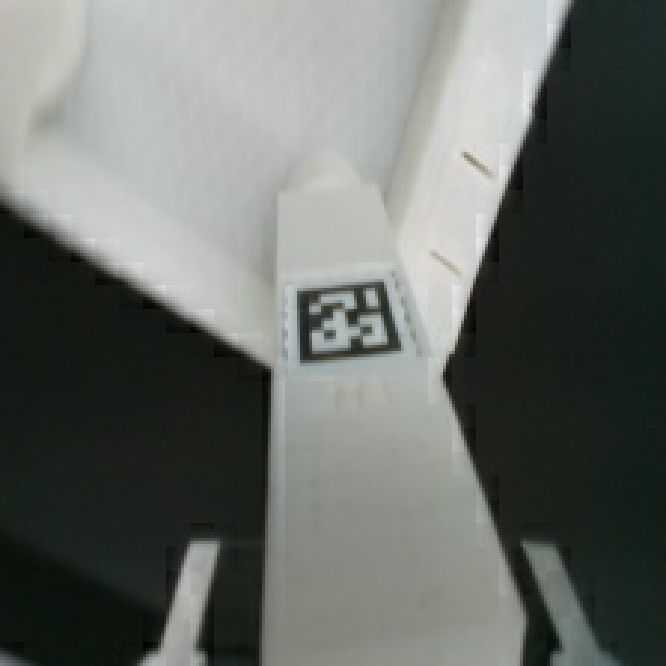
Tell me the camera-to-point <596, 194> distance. 18.4 cm
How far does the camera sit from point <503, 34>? 14.0 cm
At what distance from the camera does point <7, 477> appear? 18.7 cm
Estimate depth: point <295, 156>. 16.8 cm
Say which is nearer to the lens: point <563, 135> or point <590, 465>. point <563, 135>
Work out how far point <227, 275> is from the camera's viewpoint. 17.1 cm
